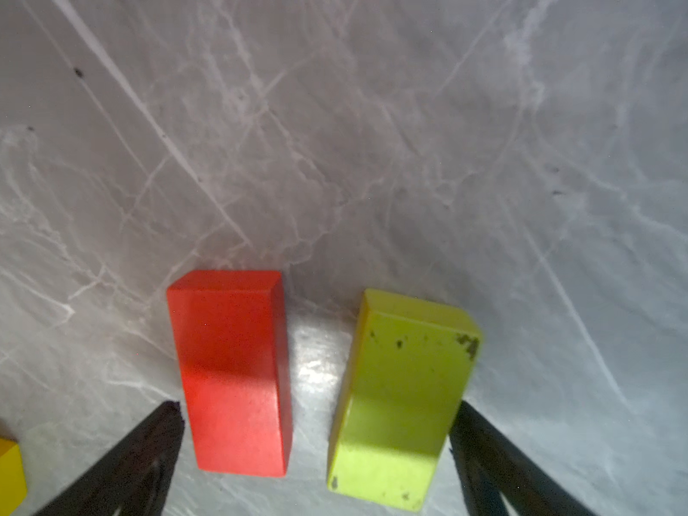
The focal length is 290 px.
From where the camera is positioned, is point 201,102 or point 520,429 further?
point 520,429

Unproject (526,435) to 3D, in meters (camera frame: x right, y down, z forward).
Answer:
(0.060, 0.055, 0.104)

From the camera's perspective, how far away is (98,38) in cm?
7.0

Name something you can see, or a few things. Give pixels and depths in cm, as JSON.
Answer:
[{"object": "lime bar", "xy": [403, 392], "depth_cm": 8.0}, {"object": "red bar", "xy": [231, 370], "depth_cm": 7.8}]

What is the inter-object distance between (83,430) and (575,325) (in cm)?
17.9

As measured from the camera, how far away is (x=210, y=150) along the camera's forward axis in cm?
7.8

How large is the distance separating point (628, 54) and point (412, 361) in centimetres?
8.4

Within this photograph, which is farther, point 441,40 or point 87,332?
point 87,332

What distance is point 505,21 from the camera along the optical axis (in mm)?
71

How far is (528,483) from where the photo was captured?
0.221ft

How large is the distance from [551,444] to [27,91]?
0.630ft

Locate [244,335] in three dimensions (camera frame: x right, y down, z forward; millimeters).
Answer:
(-27, 19, 75)

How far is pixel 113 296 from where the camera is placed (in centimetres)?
9.1

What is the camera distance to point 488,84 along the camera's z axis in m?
0.07

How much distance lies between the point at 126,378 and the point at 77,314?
0.03 m

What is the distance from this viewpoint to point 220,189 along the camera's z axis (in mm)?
81

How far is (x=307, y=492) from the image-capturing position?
0.11 metres
